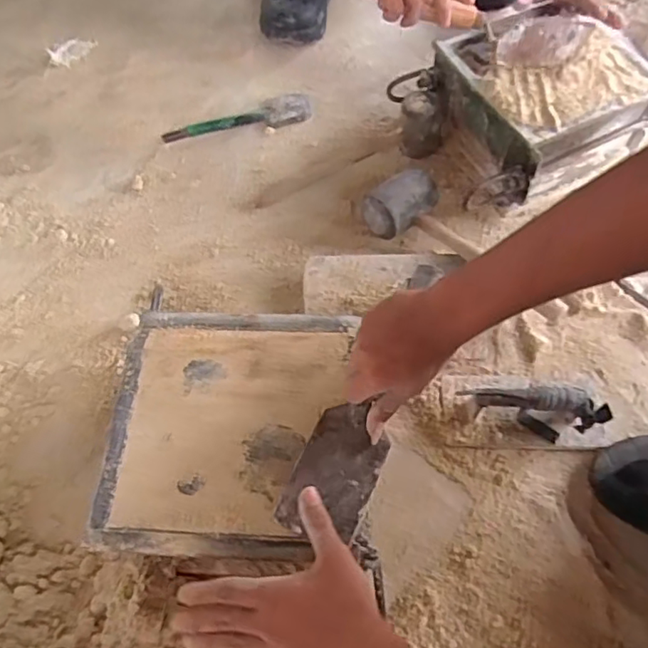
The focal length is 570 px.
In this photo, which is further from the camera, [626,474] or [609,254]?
[626,474]

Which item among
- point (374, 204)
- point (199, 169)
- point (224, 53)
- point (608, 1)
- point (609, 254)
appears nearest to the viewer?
point (609, 254)

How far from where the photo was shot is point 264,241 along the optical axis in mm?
789

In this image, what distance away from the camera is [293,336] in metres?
0.58

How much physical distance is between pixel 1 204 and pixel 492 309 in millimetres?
755

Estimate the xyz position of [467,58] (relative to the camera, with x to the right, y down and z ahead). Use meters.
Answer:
(0.199, -0.369, 0.790)

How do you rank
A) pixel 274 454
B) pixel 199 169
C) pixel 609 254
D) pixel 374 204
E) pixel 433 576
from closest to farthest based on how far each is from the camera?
pixel 609 254
pixel 274 454
pixel 433 576
pixel 374 204
pixel 199 169

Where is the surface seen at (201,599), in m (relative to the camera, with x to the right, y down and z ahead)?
(-0.098, 0.221, 0.457)

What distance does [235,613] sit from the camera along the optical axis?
44.7 centimetres

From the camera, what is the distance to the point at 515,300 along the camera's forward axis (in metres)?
0.42

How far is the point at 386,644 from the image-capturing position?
1.201 feet

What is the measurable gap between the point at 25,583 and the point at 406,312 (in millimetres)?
467

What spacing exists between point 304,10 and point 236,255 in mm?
429

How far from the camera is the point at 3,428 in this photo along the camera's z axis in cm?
66.7

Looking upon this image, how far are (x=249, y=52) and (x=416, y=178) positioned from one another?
427 millimetres

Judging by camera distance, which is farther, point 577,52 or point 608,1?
point 608,1

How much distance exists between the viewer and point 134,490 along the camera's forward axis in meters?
0.51

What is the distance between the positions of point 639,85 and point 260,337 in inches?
23.76

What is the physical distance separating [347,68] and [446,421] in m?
0.62

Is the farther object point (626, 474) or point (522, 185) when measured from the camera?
point (522, 185)

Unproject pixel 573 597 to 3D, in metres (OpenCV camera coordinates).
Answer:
(0.251, 0.274, 0.572)

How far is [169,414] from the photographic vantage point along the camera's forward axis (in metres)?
0.54

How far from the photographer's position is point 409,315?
458 mm
